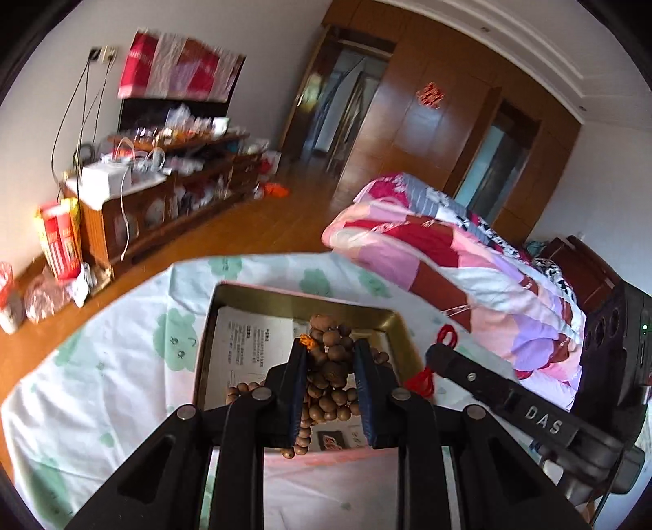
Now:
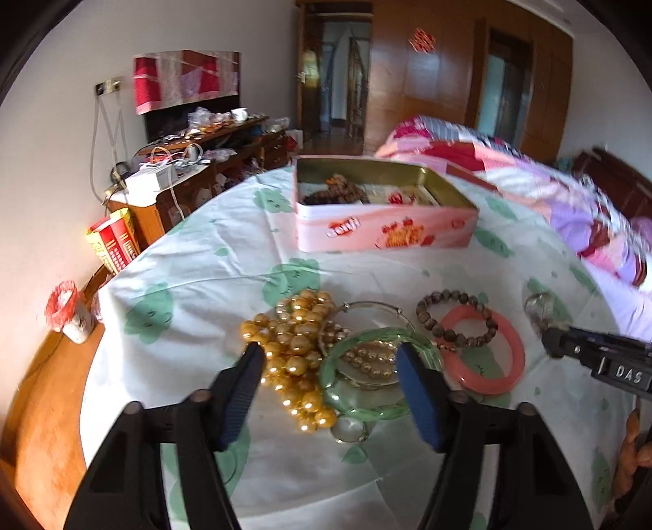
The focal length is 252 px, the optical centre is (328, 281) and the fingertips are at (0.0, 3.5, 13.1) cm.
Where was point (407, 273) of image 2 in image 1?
[323, 509]
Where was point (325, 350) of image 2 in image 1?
out of view
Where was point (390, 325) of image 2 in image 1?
out of view
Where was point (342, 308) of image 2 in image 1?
out of view
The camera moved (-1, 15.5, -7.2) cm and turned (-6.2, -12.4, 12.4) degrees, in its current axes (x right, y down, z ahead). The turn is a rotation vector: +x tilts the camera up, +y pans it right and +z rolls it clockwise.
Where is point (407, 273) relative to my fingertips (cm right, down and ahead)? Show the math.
In image 1: (323, 509)
Lens distortion: too large to triangulate
Estimated depth: about 21.5 cm
Right of the camera: about 6.9 cm
Down from the camera: about -0.7 cm
Offset = (right, down, depth) - fingertips = (6.9, -0.7, 21.5) - (0.0, 3.5, 13.1) = (6.9, -4.2, 8.4) cm
Would closing now pinch that exact spot? no
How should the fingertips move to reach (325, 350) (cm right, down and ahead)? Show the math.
In image 1: out of view, so can't triangulate
Estimated depth: about 13.7 cm
Right of the camera = (x - centre x) * depth / focal length = (325 - 328) * 13.7 / 252 = -0.2 cm
Down from the camera = (y - centre y) * depth / focal length = (350 - 281) * 13.7 / 252 = 3.8 cm
Offset = (right, down, depth) - fingertips = (-0.2, 3.8, 13.7) - (0.0, 3.5, 13.1) = (-0.2, 0.3, 0.6) cm
Would closing now pinch that exact spot? maybe
